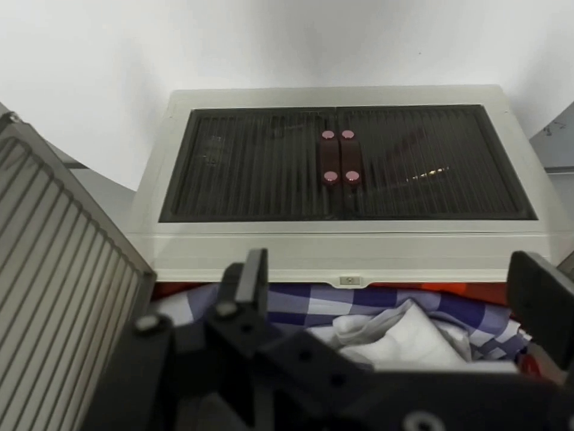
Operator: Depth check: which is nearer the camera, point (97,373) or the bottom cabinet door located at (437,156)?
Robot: Point (97,373).
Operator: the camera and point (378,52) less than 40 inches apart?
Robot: Yep.
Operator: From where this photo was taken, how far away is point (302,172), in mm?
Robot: 507 millimetres.
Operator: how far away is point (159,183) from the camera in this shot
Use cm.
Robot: 50.8 centimetres.
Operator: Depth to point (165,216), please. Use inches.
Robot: 18.6 inches.
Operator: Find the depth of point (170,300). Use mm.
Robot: 455 millimetres.
